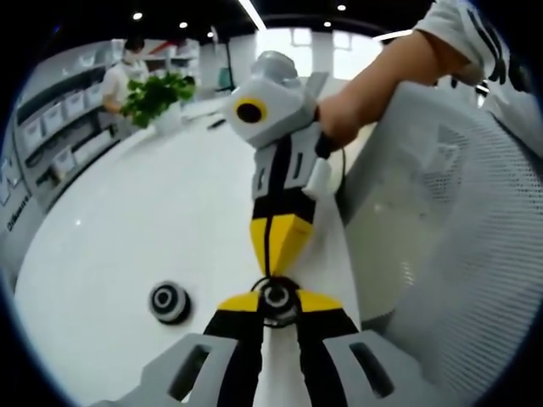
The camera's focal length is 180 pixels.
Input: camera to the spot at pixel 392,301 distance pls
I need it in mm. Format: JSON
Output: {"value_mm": 137}
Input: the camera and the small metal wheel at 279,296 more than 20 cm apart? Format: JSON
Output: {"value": false}
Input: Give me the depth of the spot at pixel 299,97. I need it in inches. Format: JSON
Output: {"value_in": 5.1}
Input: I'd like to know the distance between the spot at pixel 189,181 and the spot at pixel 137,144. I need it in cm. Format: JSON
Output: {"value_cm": 67.6}
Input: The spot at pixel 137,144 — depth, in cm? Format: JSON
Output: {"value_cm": 65.0}
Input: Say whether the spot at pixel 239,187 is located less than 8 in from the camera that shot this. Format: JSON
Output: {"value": false}
